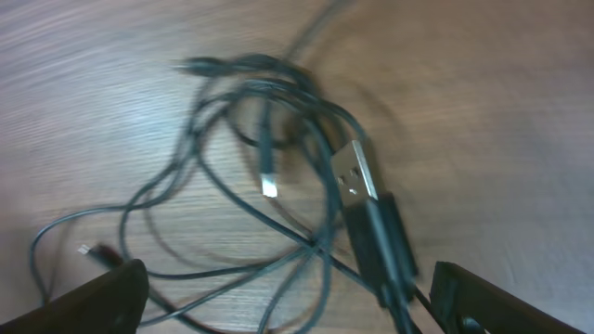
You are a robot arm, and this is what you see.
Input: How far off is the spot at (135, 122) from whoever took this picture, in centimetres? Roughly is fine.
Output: ~20 centimetres
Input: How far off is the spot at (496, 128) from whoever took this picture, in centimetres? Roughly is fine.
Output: ~15 centimetres
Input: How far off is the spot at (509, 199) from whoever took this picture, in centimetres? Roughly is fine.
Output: ~15 centimetres
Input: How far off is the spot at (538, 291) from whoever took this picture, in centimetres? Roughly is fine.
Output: ~15 centimetres
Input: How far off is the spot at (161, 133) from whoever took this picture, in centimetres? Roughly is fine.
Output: ~19 centimetres
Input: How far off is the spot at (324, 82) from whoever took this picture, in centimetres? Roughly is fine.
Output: ~16 centimetres
